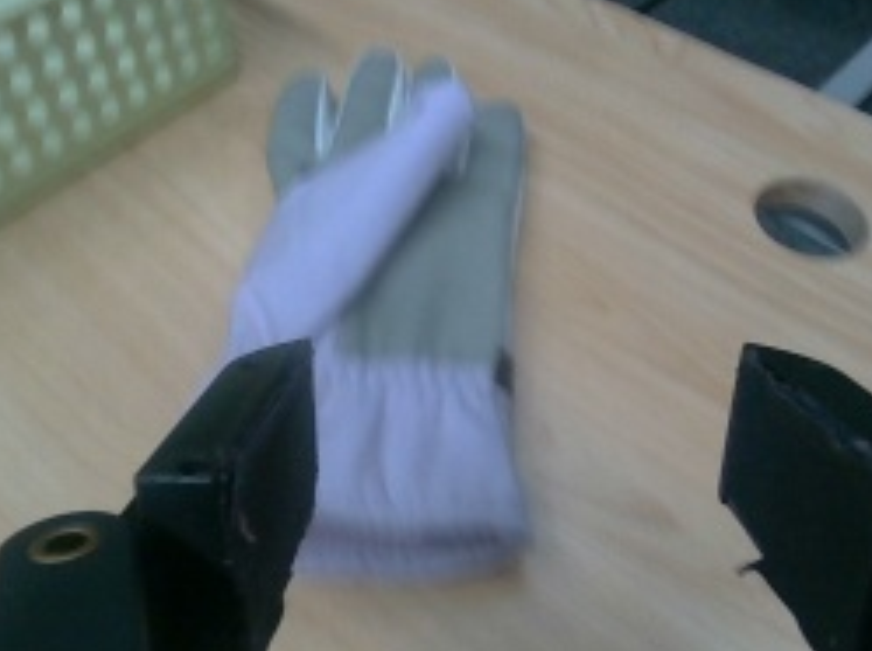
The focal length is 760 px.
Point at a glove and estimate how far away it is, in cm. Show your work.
Position in the image: (379, 274)
Opposite edges: (232, 318), (509, 315)
Span in the image = sqrt((509 - 232)**2 + (318 - 315)**2) = 277 px
Actual span ~ 9.7 cm
Distance from the camera = focal length * actual span / span in the image = 760 * 9.7 / 277 = 26.6 cm
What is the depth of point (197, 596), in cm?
7.2
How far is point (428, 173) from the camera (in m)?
0.292
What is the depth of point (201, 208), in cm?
33.6
